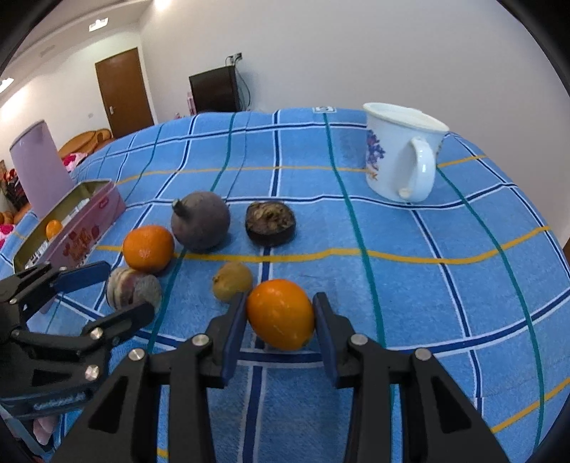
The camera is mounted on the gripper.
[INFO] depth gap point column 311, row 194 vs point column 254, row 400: 5.1 in
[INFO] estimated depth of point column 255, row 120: 12.1 in
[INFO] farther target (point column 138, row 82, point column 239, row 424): point column 138, row 82
